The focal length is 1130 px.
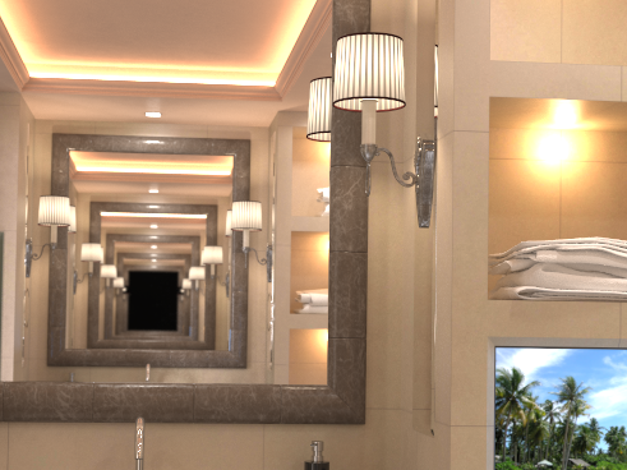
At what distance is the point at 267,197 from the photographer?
2898 millimetres

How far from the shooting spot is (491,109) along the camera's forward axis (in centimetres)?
265

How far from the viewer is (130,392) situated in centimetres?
279

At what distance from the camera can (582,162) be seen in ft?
9.57

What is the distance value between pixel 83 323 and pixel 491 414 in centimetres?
104

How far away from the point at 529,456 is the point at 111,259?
1.12m

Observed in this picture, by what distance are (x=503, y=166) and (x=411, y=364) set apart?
0.55 metres

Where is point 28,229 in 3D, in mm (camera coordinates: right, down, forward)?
(-711, -14, 2807)

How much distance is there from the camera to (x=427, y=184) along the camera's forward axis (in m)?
2.69

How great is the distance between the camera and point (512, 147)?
2.90m

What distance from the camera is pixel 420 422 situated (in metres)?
2.68

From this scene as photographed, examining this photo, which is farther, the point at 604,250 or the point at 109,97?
the point at 109,97

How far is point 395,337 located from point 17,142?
108 cm

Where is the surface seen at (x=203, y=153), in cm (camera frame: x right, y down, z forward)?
(-28, -21, 288)

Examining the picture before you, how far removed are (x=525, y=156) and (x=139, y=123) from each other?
98 centimetres

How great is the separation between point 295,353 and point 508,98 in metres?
0.84

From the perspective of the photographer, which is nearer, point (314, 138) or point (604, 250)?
point (604, 250)

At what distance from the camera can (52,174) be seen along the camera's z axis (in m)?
2.83

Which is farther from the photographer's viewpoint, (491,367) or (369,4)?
(369,4)

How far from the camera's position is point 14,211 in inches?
110

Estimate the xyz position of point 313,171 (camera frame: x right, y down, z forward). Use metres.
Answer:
(0.00, -0.16, 2.92)
